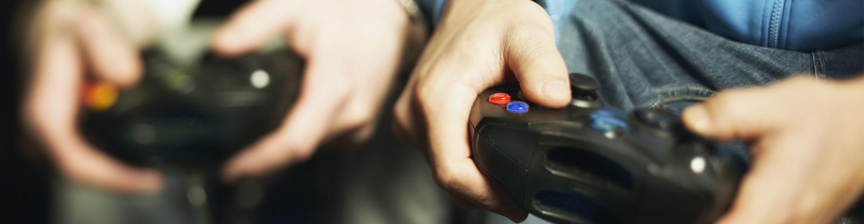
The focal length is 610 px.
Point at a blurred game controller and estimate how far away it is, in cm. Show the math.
Position in the image: (192, 106)
Edges: (81, 130), (299, 84)
Span in the image = sqrt((299 - 81)**2 + (130 - 84)**2) = 223 px
True span ~ 14.0 cm
Distance = focal length * true span / span in the image = 610 * 14.0 / 223 = 38.3 cm
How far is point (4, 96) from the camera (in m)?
0.400
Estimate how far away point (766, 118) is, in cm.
24.4
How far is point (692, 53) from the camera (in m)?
0.344
